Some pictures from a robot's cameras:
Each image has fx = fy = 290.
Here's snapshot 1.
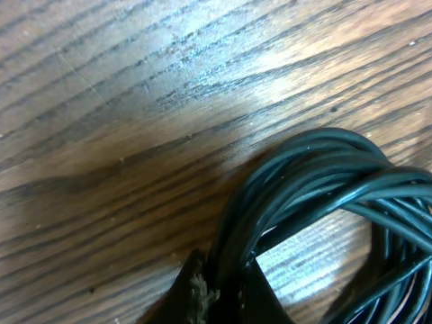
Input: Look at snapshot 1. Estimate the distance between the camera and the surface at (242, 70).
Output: Close to 10.0 centimeters.
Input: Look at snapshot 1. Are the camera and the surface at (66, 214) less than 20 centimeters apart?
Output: yes
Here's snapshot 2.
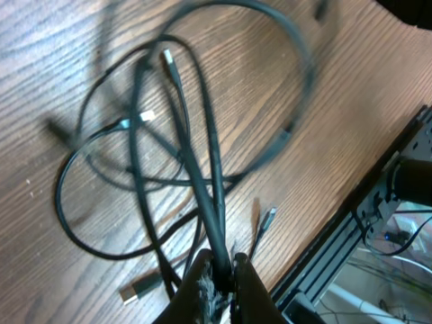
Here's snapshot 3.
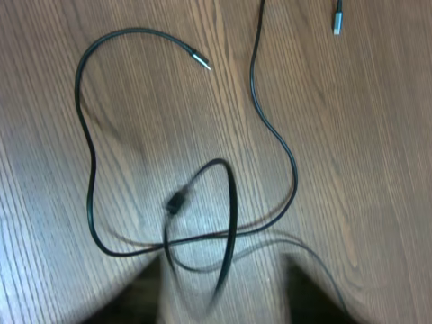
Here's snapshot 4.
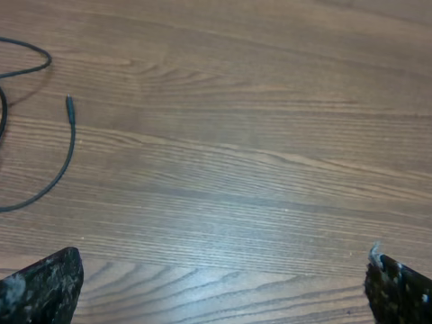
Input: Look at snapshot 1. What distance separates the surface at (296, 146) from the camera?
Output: That's 9.9 centimeters.
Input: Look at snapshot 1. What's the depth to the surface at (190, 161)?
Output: The depth is 10.2 centimeters.
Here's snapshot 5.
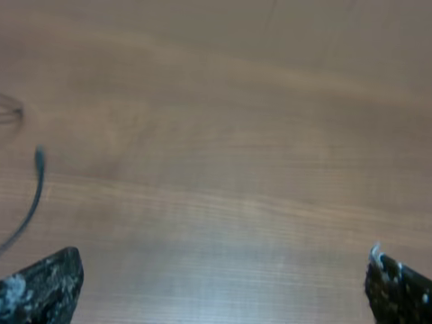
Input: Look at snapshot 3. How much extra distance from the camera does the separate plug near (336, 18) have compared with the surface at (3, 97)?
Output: 7.8 centimeters, approximately.
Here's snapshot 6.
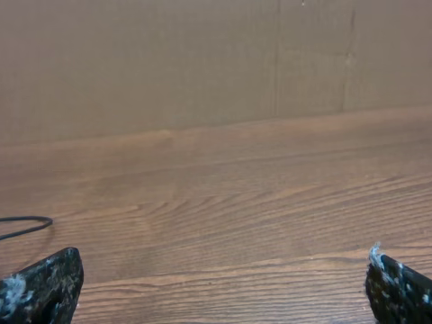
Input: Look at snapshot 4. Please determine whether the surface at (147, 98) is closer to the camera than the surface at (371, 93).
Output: yes
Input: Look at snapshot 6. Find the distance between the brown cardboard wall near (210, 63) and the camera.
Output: Roughly 56.5 centimeters from the viewpoint.
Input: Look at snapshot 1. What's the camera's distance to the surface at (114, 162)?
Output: It's roughly 9.9 centimeters from the lens.
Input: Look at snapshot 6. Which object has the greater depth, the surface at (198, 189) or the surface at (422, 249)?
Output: The surface at (198, 189) is the farther one.
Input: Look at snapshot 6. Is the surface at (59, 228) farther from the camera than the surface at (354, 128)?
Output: no
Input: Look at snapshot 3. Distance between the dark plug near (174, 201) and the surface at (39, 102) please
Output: approx 19.2 centimeters
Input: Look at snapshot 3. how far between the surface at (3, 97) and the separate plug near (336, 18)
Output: Around 43.5 centimeters, point to point.
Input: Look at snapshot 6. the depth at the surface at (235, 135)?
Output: That's 56.6 centimeters.
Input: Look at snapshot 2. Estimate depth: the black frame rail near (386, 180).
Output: Estimated at 41.1 centimeters.
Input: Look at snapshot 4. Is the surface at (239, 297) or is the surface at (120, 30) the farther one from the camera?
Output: It's the surface at (120, 30).
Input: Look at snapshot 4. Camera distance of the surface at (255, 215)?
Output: About 36.5 centimeters.
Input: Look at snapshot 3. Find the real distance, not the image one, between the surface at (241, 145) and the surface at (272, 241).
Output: That's roughly 14.2 centimeters.
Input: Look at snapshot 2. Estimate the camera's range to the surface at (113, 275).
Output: 28.1 centimeters from the camera.
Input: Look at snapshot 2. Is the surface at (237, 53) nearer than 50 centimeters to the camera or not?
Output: yes
